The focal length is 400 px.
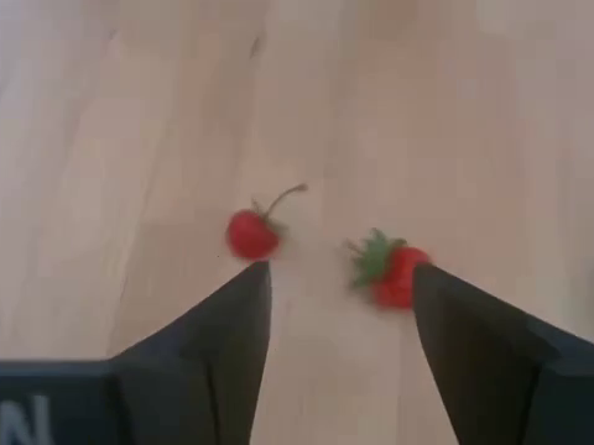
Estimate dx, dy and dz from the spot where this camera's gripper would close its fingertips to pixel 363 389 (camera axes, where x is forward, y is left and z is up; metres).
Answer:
(0.088, -0.022, -0.064)

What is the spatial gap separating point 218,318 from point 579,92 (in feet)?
0.99

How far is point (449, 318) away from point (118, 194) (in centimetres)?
18.9

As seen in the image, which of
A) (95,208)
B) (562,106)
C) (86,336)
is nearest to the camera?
(86,336)

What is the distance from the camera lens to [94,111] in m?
0.23

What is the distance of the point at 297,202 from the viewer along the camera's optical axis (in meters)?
0.23

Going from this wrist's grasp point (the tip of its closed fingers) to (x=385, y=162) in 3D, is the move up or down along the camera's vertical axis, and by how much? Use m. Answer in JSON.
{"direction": "up", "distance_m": 0.054}

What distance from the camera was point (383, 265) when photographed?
197 mm

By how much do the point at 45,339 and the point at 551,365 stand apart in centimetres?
20.9

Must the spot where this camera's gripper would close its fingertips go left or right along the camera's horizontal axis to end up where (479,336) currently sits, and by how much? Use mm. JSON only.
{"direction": "right", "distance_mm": 22}

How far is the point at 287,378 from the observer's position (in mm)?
196

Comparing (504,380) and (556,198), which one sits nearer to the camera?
(504,380)

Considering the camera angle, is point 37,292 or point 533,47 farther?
point 533,47

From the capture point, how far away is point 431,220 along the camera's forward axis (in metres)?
0.23

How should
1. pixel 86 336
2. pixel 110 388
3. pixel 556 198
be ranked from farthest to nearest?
pixel 556 198 → pixel 86 336 → pixel 110 388

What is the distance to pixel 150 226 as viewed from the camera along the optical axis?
214mm

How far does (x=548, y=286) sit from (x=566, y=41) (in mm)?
182

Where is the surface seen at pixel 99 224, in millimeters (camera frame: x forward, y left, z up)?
(211, 104, -1)

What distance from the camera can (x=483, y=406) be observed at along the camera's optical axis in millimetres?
73

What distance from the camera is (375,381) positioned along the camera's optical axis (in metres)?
0.20

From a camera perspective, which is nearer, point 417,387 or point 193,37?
point 417,387

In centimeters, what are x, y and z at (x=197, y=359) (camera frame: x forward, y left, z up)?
(6.5, 1.6, -2.2)

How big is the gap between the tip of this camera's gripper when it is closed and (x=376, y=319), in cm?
11.0

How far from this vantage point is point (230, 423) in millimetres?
83

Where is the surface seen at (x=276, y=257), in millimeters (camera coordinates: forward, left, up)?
(215, 11, -19)

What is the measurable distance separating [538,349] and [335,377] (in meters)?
0.15

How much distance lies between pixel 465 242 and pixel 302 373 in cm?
11.6
